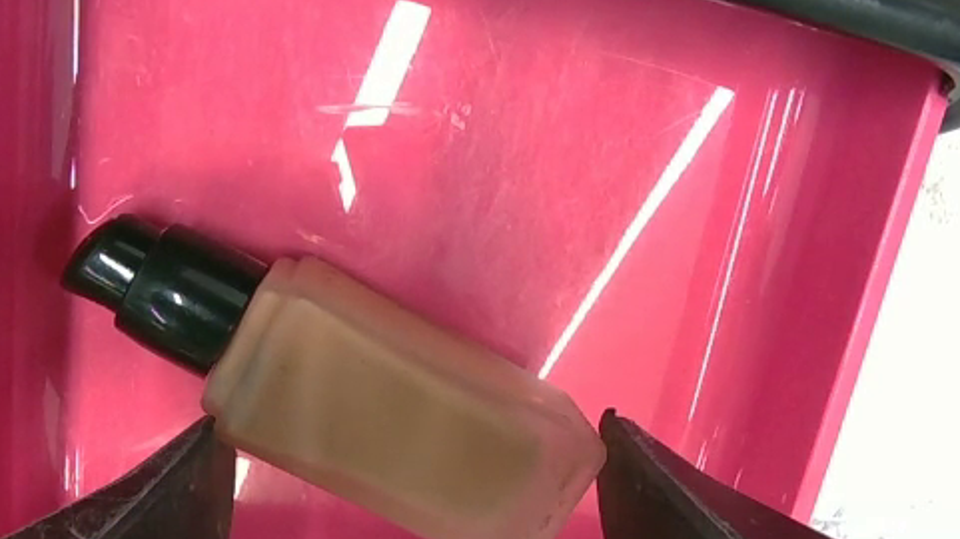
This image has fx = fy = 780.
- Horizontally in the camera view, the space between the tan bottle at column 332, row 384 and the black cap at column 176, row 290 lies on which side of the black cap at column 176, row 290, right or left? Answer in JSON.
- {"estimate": "right"}
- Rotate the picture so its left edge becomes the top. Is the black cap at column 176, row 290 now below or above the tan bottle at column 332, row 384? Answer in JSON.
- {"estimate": "above"}
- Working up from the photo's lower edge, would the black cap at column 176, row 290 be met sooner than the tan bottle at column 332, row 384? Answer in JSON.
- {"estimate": "no"}
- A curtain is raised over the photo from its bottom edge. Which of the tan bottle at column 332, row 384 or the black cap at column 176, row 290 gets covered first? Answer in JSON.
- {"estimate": "the tan bottle"}
